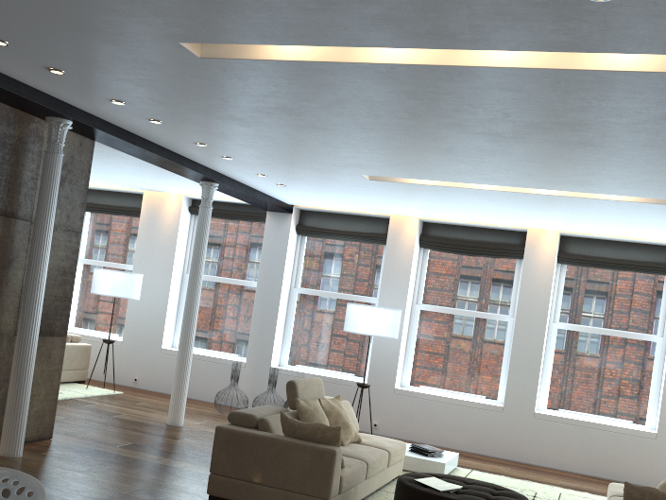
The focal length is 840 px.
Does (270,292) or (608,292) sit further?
(270,292)

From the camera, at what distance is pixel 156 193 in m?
12.8

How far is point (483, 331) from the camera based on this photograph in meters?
11.4

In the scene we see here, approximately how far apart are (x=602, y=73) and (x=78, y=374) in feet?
31.4

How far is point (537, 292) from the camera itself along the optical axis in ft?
35.9

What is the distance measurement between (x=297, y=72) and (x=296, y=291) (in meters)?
7.37

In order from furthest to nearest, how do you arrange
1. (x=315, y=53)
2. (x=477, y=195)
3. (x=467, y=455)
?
(x=467, y=455)
(x=477, y=195)
(x=315, y=53)

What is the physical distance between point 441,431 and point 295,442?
524 centimetres

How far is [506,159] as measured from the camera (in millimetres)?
6824

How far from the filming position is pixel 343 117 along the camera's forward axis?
20.1 ft

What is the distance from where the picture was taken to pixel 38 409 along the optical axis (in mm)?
7597

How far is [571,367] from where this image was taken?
11.0 meters

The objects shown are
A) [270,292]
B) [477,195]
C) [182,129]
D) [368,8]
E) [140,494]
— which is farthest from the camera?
[270,292]

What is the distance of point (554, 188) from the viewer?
785 cm

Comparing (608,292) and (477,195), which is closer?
(477,195)

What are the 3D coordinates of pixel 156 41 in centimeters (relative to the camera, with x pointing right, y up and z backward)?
(-102, 120, -483)

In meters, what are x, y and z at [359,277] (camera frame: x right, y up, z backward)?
(0.38, -0.40, -12.06)

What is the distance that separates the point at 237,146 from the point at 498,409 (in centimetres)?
529

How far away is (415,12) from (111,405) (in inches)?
315

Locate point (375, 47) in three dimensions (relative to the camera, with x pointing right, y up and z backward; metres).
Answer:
(0.23, 1.12, -4.73)

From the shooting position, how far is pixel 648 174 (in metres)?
6.69

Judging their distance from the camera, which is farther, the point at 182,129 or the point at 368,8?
the point at 182,129

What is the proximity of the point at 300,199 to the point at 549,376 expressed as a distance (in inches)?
158
